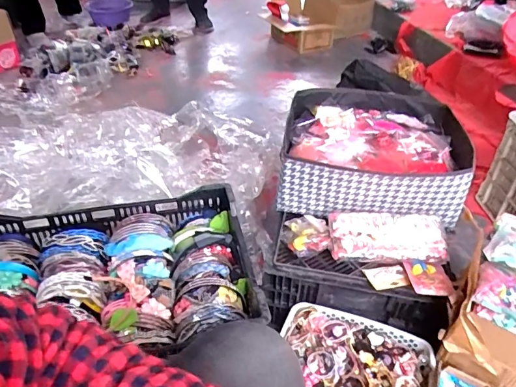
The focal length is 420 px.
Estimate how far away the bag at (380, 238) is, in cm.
88.1
